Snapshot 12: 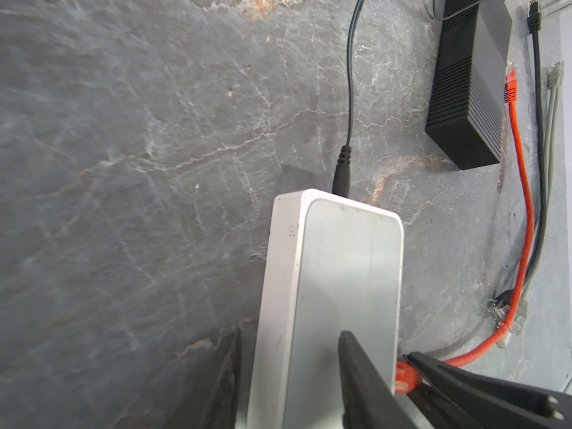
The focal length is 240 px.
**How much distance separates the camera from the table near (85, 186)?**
Approximately 7.5 centimeters.

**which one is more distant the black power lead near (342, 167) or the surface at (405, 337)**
The surface at (405, 337) is deeper.

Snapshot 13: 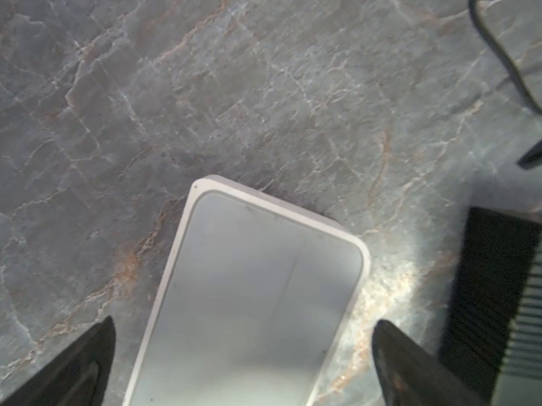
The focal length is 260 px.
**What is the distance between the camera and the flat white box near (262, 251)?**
I'd estimate 9.6 centimeters.

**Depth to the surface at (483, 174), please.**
The camera is 12.0 centimeters from the surface at (483, 174).

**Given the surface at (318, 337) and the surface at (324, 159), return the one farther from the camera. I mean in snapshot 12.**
The surface at (324, 159) is deeper.

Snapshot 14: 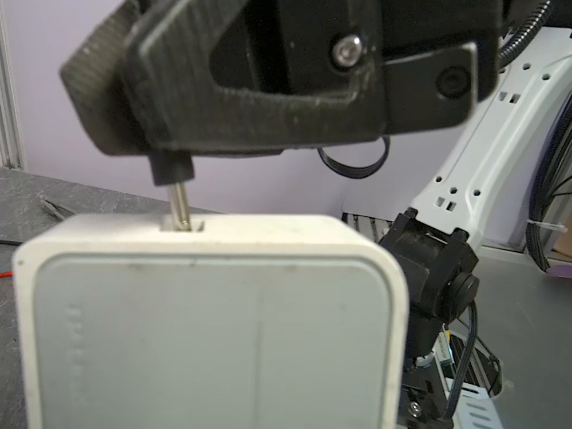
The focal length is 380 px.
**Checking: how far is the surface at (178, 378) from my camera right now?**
Approximately 6.6 centimeters.

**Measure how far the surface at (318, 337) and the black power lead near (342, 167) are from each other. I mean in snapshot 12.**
Just about 7.2 centimeters.

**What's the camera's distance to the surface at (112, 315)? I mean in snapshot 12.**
The depth is 7.8 centimeters.

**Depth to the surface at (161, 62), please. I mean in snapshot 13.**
10.2 centimeters.

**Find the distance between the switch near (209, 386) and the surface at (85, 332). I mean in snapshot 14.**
That's roughly 2.4 centimeters.

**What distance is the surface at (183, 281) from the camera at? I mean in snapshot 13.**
The surface at (183, 281) sits about 9.6 centimeters away.

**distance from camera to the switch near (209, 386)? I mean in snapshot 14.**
I'd say 6.8 centimeters.

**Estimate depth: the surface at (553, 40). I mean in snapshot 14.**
Depth: 40.8 centimeters.

